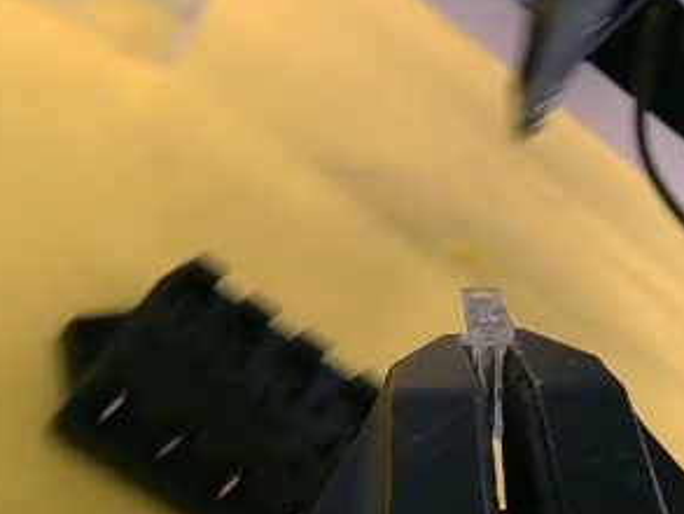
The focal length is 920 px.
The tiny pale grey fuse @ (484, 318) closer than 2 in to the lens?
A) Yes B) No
B) No
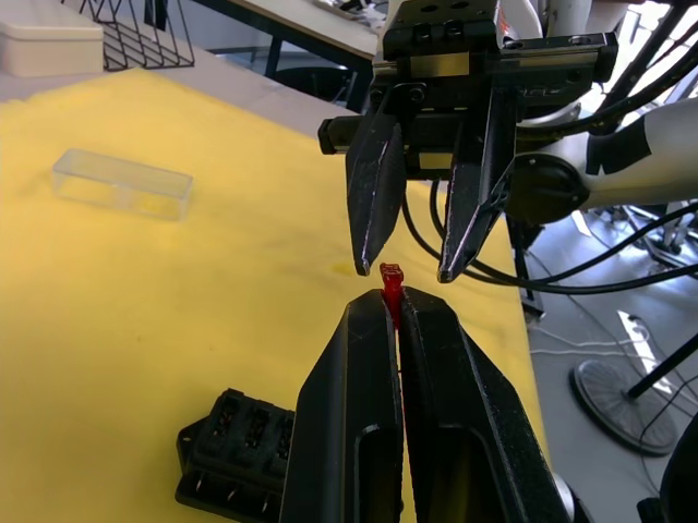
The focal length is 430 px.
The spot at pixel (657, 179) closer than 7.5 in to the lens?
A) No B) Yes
A) No
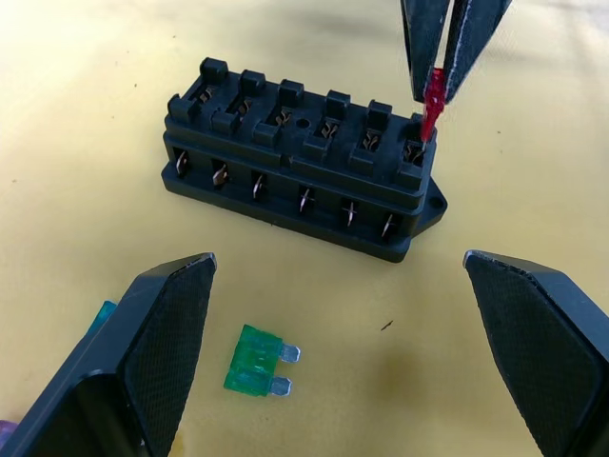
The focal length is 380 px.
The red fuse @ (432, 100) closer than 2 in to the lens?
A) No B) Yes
A) No
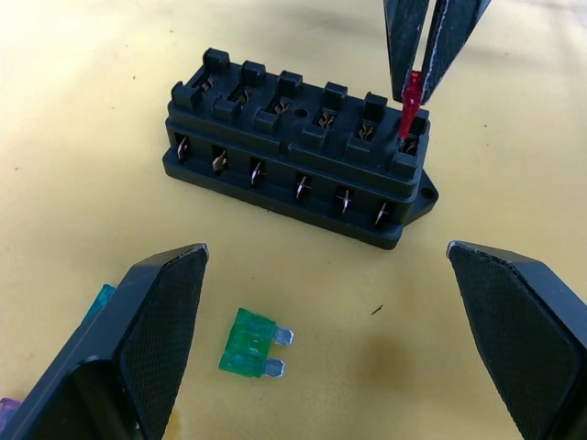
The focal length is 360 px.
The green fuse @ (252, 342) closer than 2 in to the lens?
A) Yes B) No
B) No
